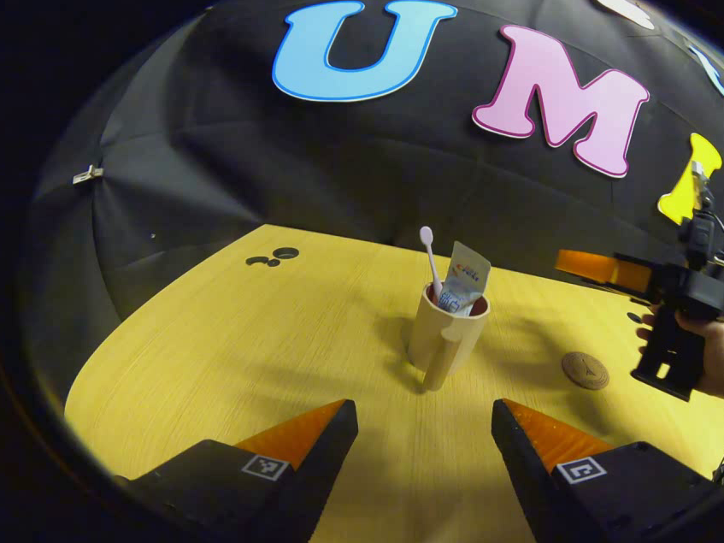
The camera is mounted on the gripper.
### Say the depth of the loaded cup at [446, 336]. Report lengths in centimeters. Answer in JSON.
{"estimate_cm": 21.1}

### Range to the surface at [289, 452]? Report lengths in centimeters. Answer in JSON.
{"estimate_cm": 8.7}

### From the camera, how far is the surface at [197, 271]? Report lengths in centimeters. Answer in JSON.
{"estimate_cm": 43.6}

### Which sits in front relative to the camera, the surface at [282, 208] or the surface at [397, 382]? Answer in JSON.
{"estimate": "surface at [397, 382]"}

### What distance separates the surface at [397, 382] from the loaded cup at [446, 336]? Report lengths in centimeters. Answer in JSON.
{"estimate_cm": 10.1}

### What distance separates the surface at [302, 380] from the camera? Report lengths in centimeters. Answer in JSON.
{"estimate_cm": 26.3}

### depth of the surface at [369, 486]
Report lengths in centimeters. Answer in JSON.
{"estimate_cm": 15.6}

